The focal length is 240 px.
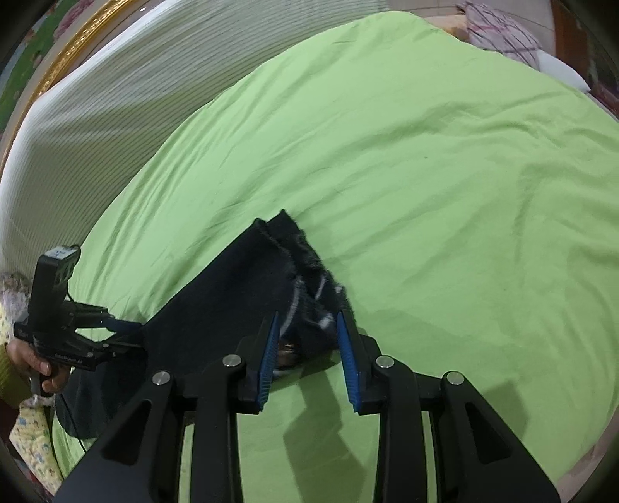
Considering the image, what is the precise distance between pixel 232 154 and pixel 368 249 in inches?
9.23

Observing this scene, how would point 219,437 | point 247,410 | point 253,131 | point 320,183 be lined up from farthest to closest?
point 253,131
point 320,183
point 247,410
point 219,437

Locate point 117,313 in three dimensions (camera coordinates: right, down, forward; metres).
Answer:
(-0.308, 0.093, 0.284)

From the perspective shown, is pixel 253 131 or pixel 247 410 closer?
pixel 247 410

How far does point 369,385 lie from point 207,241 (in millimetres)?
220

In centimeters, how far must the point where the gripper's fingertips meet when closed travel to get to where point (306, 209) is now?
10.8

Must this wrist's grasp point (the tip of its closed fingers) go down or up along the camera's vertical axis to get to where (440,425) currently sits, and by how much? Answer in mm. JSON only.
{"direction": "down", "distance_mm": 20}

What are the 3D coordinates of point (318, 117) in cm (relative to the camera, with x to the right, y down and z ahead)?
(1.2, -17.3, 26.4)

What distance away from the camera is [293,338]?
0.471 ft

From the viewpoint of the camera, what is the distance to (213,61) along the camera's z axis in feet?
1.11

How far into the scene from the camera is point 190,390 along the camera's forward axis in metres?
0.07

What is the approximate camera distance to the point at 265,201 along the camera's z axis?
232 mm

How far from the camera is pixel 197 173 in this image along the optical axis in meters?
0.31

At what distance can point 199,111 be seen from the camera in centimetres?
38.7

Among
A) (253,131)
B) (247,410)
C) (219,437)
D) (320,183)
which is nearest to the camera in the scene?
(219,437)

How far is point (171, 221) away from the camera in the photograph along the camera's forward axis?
0.942ft

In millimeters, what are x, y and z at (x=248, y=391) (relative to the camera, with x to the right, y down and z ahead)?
(-20, 45, 68)

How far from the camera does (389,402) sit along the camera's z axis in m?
0.06

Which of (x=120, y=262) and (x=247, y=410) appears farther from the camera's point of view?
(x=120, y=262)

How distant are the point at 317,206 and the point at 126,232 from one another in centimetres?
35.4

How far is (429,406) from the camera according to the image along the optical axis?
0.211ft

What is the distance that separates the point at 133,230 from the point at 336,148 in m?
0.35

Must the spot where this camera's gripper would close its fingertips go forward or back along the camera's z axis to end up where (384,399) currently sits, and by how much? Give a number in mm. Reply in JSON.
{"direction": "back", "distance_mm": 64}

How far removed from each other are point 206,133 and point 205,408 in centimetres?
41.6

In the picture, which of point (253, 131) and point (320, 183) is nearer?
point (320, 183)

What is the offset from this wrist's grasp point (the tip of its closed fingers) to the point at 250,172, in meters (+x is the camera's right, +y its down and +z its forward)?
(-0.070, -0.134, 0.134)

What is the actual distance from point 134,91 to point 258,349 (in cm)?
52.1
